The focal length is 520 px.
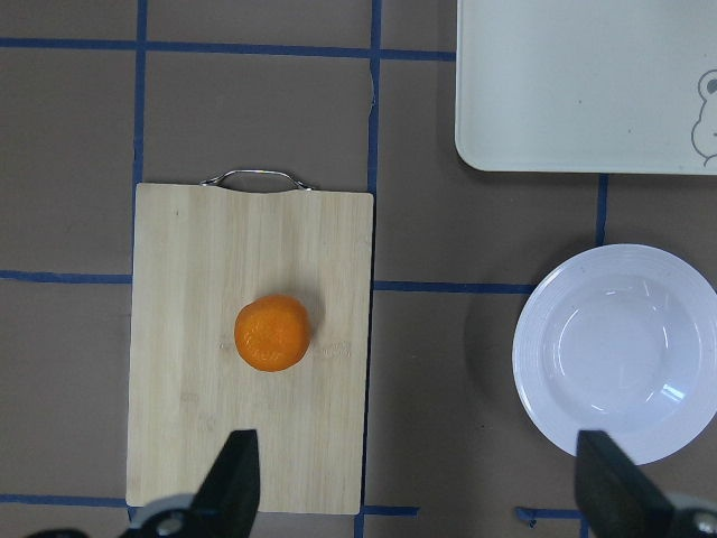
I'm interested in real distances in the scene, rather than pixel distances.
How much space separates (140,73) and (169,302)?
9.34 inches

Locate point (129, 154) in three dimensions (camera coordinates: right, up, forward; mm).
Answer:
(-240, 121, 537)

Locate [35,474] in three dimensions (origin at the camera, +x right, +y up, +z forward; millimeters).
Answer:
(-345, -216, 547)

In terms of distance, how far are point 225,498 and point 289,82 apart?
0.49 m

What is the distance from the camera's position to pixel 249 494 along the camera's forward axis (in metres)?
0.14

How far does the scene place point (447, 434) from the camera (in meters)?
0.55

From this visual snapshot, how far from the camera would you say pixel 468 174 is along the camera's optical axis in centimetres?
54.1

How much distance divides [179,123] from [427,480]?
1.489 feet

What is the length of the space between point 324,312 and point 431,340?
11.7cm

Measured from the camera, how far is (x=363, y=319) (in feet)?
1.77

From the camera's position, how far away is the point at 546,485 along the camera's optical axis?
0.55 metres

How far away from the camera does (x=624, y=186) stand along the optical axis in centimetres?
54.3

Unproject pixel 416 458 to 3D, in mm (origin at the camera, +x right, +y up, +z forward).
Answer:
(58, -199, 550)

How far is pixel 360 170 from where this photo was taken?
0.54m

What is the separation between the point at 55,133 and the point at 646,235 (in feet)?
2.05

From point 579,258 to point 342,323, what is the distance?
24.6 cm

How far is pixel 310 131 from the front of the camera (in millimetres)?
538

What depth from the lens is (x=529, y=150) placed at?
537 mm
